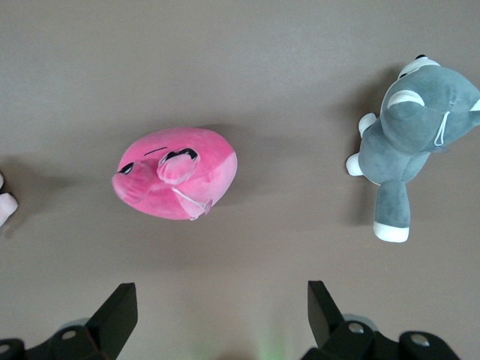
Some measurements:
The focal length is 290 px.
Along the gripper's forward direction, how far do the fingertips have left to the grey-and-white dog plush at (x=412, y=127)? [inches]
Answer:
Roughly 8.7 inches.
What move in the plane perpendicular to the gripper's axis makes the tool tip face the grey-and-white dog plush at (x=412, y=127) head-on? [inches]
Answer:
Right: 9.2 inches, up: 4.1 inches.
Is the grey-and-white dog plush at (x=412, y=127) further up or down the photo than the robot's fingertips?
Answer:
Up.
